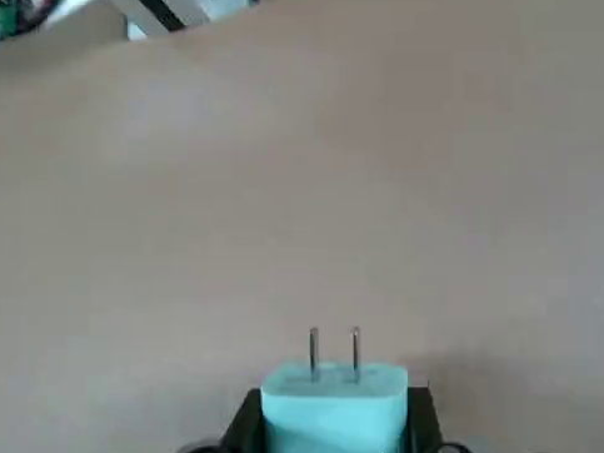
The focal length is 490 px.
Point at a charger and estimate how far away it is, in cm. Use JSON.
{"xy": [335, 416], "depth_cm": 12.4}
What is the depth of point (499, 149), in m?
0.218
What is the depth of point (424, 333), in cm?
20.6
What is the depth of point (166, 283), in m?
0.238
